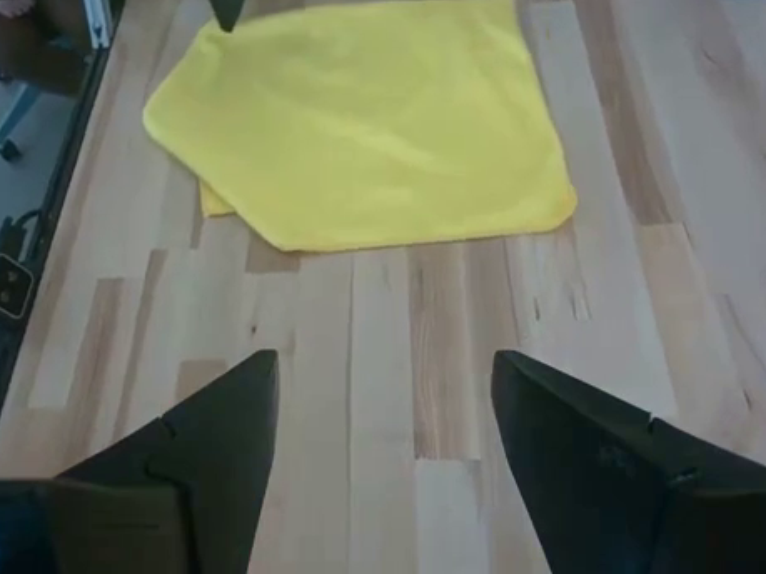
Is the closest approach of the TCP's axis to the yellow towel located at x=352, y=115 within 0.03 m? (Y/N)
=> Y
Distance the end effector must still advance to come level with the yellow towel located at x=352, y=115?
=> 433 mm along the approach axis.
